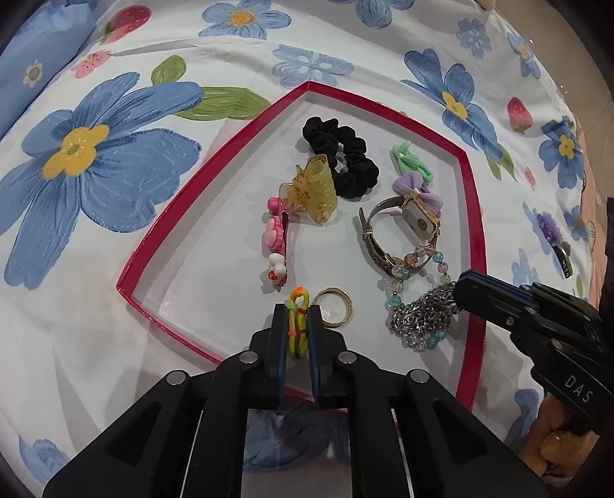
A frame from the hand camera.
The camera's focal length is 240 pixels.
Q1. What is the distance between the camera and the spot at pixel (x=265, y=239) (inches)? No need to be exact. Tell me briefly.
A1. 6 inches from the camera.

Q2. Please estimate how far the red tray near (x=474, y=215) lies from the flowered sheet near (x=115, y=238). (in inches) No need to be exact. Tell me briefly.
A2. Estimated: 11 inches.

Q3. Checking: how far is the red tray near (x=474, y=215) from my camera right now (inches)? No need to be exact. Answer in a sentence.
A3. Its depth is about 7 inches.

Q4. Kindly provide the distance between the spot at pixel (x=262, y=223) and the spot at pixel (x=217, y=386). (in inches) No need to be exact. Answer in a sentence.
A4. My estimate is 4 inches.

